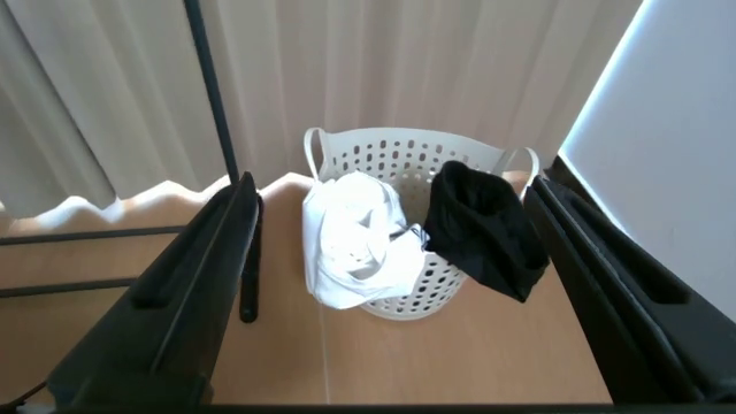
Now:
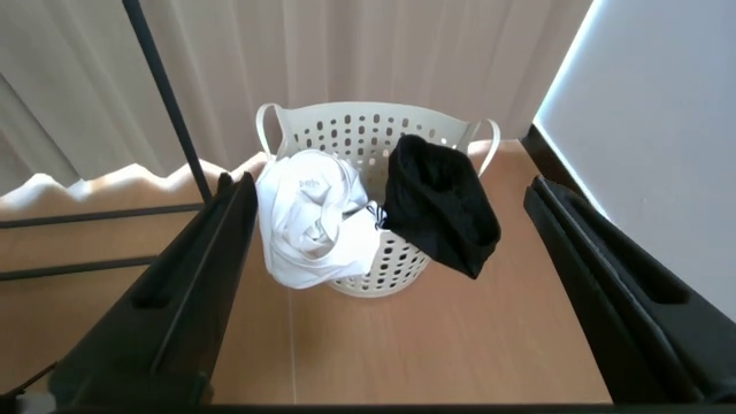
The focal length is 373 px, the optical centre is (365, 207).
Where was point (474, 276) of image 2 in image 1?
[522, 300]
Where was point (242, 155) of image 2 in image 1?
[274, 176]
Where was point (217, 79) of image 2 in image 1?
[258, 104]
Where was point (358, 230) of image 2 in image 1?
[404, 252]
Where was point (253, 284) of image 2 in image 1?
[285, 304]
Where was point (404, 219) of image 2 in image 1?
[447, 242]
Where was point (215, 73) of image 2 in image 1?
[256, 97]
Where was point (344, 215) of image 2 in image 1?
[391, 237]
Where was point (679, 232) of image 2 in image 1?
[714, 263]
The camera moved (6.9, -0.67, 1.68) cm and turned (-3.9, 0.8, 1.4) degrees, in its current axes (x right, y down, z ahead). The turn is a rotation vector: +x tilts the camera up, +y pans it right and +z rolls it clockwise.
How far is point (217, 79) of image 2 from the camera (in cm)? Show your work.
In image 1: (258, 104)
Lens distortion: small
Without the rotation = (258, 104) rotated by (3.9, -0.8, -1.4) degrees = (247, 78)
Disparity in x = 247 - 217 = 30 px
Pixels from centre = 247 - 365 = -118 px
Depth = (focal length * move right - pixels from centre * move ahead) / disparity = (373 * 6.9 - (-118) * 1.68) / 30 = (2573.7 - (-198.24)) / 30 = 2771.94 / 30 = 92.4 cm
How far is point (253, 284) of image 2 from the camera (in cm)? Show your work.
In image 1: (285, 304)
Lens distortion: small
Without the rotation = (285, 304) rotated by (3.9, -0.8, -1.4) degrees = (283, 280)
Disparity in x = 283 - 253 = 30 px
Pixels from centre = 283 - 365 = -82 px
Depth = (focal length * move right - pixels from centre * move ahead) / disparity = (373 * 6.9 - (-82) * 1.68) / 30 = (2573.7 - (-137.76)) / 30 = 2711.46 / 30 = 90.4 cm
